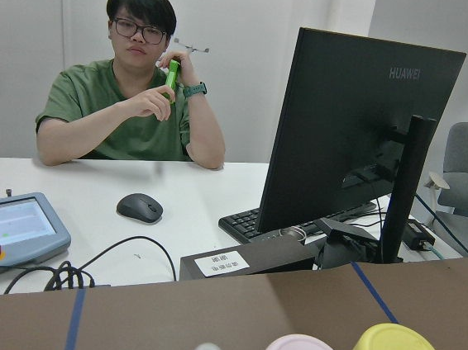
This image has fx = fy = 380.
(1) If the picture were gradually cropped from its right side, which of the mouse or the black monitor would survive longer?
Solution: the mouse
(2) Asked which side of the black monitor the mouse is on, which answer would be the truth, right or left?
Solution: left
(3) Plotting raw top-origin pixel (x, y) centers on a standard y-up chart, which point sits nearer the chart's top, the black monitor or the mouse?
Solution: the mouse
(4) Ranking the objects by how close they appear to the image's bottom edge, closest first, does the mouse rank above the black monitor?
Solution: yes
